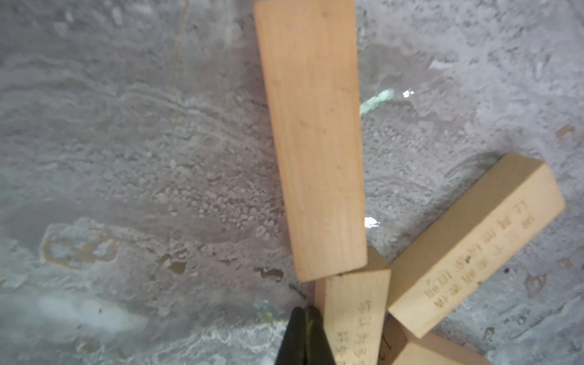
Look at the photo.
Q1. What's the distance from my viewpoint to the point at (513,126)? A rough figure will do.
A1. About 9 centimeters.

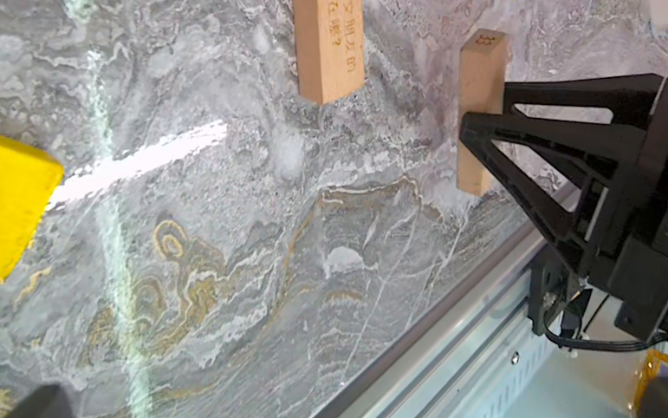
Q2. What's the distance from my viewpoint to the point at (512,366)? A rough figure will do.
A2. About 49 centimeters.

